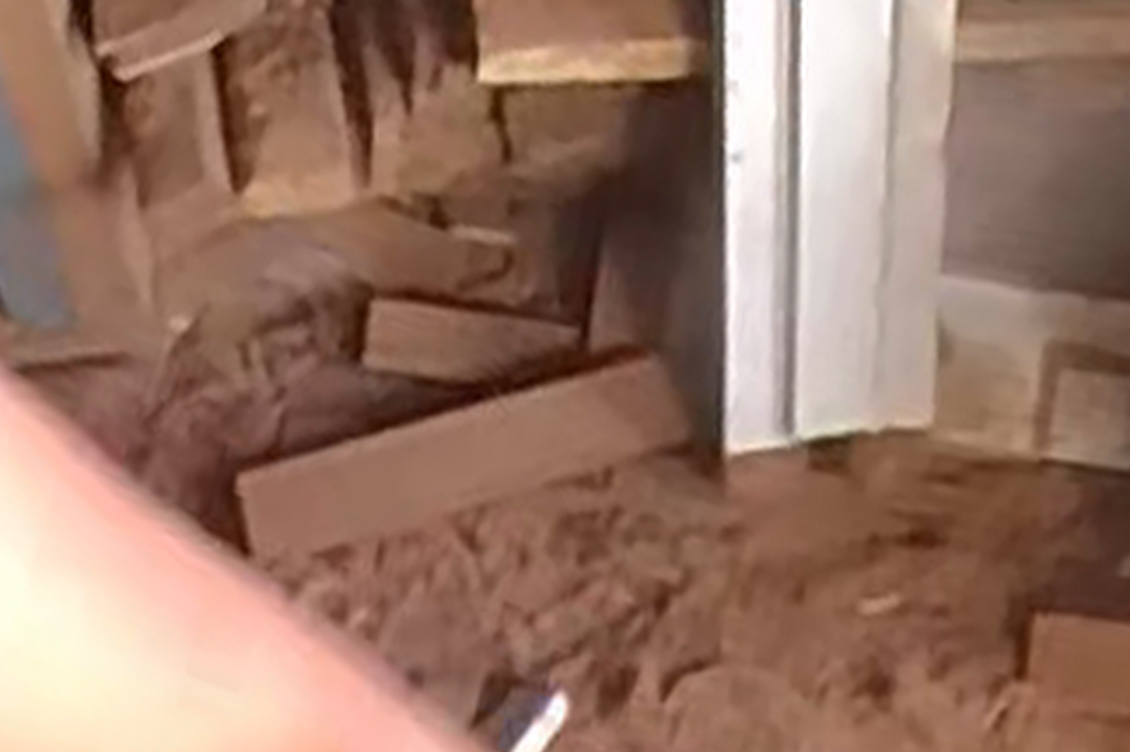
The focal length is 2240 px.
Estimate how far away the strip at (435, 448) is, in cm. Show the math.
Opposite edges: (243, 528), (677, 396)
Physical size ≈ 33.4 cm
Apparent size = √((677 - 243)² + (528 - 396)²) = 454 px
Depth = focal length · physical size / apparent size = 2240 · 33.4 / 454 = 164.8 cm
